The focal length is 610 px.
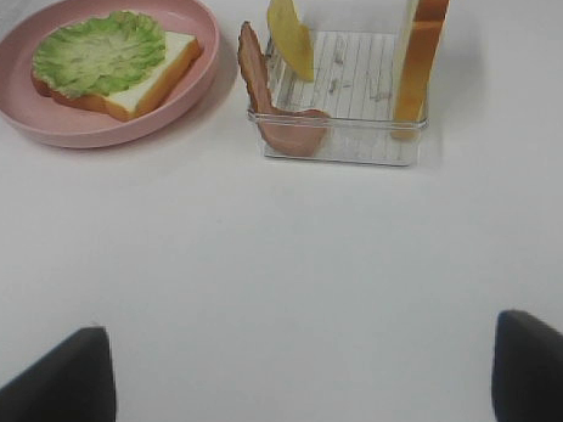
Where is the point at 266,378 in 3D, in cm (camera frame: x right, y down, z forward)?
(-0.9, 10.2, 37.2)

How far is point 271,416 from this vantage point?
0.357 meters

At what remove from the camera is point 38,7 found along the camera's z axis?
2.126ft

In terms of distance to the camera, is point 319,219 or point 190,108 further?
point 190,108

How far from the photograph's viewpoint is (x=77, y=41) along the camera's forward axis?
554mm

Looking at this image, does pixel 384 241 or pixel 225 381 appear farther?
pixel 384 241

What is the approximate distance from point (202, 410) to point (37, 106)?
31.7 centimetres

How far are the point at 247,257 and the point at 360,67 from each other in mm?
223

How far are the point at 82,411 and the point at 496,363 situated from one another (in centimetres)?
7.6

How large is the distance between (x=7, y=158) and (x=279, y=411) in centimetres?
31.4

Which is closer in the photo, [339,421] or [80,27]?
[339,421]

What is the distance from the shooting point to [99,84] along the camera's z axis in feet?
1.695

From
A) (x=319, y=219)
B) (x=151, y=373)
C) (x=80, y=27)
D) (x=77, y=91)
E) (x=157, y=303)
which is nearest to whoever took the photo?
(x=151, y=373)

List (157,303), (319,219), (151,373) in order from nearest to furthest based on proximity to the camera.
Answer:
1. (151,373)
2. (157,303)
3. (319,219)

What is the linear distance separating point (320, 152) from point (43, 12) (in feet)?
1.035

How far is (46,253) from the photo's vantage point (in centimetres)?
44.5

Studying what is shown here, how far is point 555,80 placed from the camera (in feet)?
1.698

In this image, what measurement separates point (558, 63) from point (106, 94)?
391mm

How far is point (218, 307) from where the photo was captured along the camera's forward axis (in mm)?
406

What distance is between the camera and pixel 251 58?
439 mm

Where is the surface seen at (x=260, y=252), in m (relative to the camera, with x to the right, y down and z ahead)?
(-0.015, 0.029, 0.430)

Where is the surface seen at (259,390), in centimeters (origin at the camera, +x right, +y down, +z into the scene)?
(-1.3, 10.8, 36.7)

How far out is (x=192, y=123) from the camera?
520 mm
